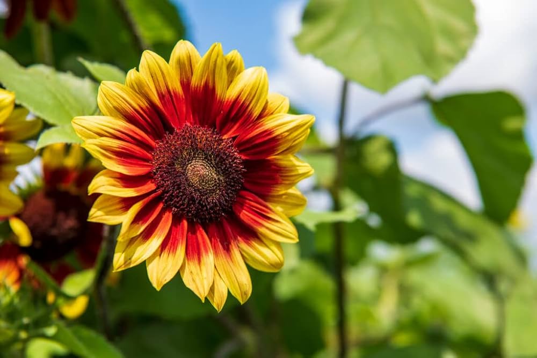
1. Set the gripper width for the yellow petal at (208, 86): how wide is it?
Around 1.8cm, I'd say.
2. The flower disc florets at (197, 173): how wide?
I'd put it at 5.1cm.
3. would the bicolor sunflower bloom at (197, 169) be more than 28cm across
no
